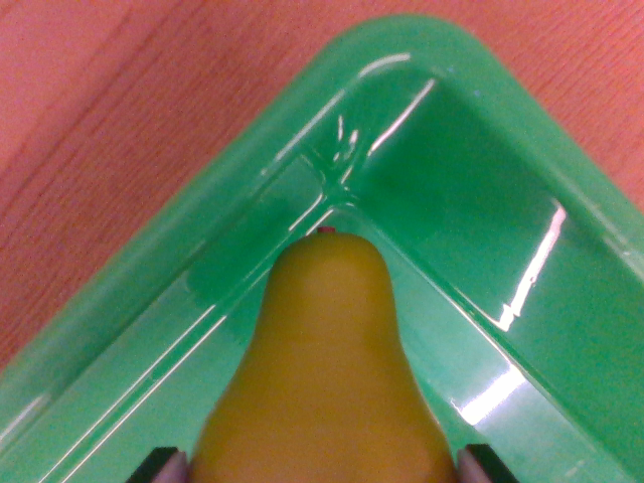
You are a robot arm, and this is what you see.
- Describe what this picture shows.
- A brownish-yellow pear sits in the corner of a shiny green tray on a reddish wood-grain surface, with the tips of a gripper just visible at the bottom edge.
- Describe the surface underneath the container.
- It is a reddish surface with a wood-grain pattern.
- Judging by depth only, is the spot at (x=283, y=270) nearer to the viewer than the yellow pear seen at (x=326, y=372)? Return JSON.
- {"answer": false}
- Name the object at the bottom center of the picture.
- It is a brownish-yellow pear, possibly an artificial one.
